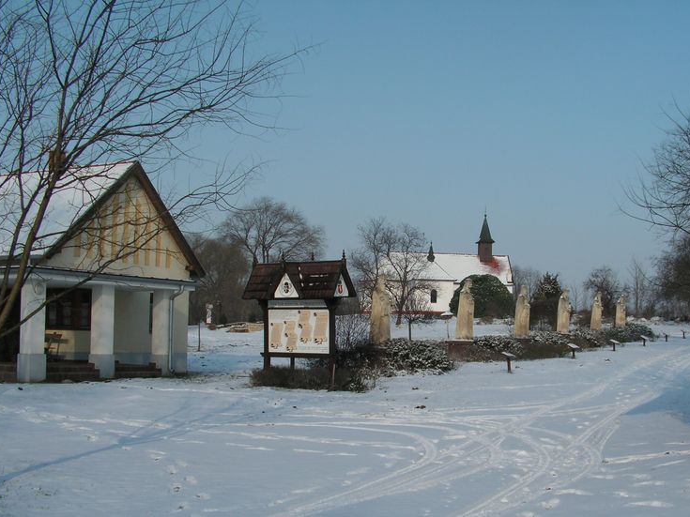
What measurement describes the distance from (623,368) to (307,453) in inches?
757

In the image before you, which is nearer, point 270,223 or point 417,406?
point 417,406

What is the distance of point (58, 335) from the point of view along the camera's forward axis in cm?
2197

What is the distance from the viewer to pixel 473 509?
762cm

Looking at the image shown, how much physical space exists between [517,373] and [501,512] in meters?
17.0

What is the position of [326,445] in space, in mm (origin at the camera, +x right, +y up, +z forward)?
(-292, -2912, 11307)

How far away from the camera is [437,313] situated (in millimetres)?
76557

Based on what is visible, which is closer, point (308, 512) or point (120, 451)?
point (308, 512)

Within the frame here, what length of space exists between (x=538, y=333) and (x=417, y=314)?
2249cm

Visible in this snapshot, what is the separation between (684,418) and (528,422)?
3018 mm

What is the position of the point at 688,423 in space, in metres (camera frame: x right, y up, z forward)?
(6.25, -3.01, 13.16)

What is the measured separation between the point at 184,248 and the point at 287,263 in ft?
17.0

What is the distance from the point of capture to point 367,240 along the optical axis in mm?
62644

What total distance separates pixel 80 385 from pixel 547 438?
11.5 m

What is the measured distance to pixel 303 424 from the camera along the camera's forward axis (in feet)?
43.6

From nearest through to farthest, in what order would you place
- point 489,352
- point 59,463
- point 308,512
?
point 308,512
point 59,463
point 489,352

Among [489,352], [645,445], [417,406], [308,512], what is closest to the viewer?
[308,512]

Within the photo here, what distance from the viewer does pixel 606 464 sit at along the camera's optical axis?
988 cm

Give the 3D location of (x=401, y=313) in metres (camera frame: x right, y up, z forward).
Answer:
(4.23, -4.16, 54.44)

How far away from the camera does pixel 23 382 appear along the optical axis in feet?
58.2

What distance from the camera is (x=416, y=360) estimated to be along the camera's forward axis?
2361 cm

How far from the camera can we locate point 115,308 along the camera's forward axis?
23679 millimetres

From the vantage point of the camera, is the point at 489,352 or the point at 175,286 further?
the point at 489,352
